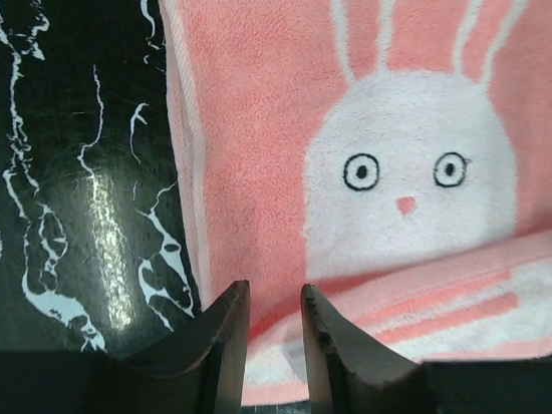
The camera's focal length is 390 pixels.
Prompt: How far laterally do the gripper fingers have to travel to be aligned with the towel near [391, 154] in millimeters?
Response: Right by 60 mm

